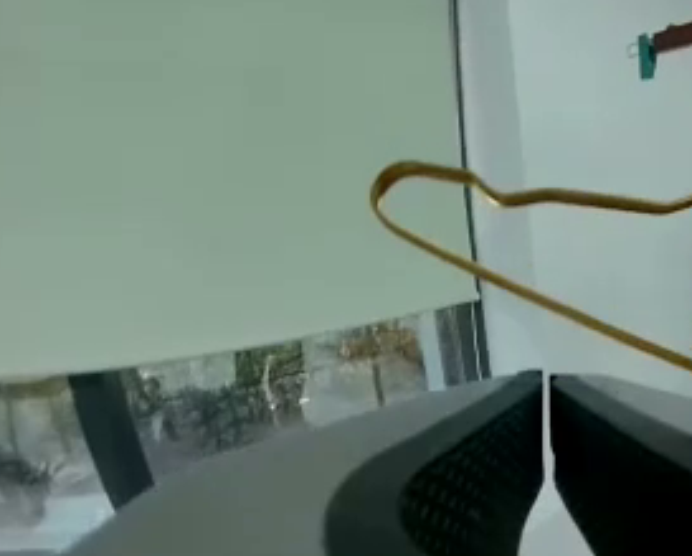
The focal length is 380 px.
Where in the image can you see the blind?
(120, 72)

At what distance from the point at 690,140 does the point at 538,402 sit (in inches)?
56.99

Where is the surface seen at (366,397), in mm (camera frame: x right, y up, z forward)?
(49, -367, 1249)

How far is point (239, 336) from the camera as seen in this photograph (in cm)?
85.9

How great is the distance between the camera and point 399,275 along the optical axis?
92.9 centimetres

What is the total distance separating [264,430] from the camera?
1170 mm

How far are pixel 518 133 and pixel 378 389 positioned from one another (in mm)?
878

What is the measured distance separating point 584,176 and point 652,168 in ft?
1.11

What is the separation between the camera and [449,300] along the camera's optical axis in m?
0.97

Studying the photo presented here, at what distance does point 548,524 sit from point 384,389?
61.3cm

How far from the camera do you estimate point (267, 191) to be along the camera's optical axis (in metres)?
0.84

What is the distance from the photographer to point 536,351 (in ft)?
2.71

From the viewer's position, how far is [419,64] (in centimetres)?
88.2

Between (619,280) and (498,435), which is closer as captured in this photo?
(498,435)

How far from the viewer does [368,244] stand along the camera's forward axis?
2.966 ft

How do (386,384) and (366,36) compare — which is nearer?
(366,36)

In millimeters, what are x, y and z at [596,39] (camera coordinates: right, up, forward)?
(644, 663, 760)

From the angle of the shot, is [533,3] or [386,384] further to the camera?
[386,384]
